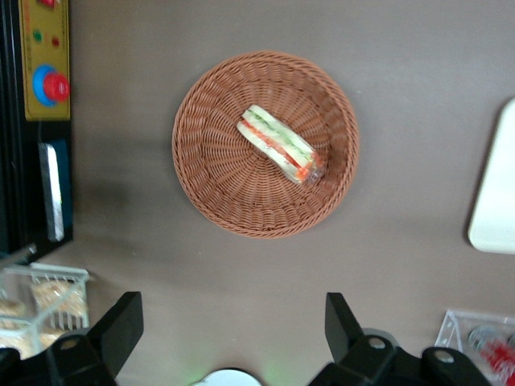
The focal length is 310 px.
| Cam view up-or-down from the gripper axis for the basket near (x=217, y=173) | up |
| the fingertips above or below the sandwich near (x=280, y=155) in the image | below |
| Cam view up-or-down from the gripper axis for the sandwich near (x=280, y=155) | up |
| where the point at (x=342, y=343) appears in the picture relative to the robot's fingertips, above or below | below |
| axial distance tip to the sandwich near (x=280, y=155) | 290mm |
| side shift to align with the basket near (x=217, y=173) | left: 60mm |
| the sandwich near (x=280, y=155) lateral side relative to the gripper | right |
